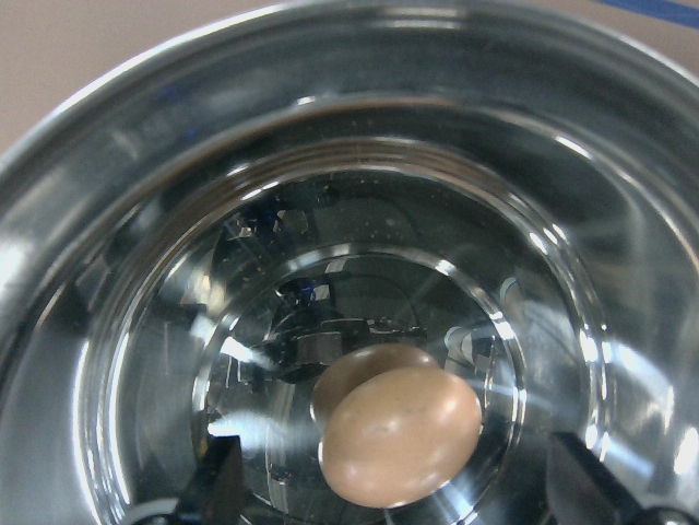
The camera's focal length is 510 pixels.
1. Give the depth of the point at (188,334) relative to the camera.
19.0 cm, roughly.
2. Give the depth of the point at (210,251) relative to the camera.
18.4 cm, roughly.
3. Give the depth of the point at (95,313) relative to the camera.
15.4 cm, roughly.
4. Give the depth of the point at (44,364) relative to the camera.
13.6 cm, roughly.
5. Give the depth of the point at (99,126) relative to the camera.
12.2 cm, roughly.
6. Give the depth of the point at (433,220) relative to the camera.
20.4 cm, roughly.
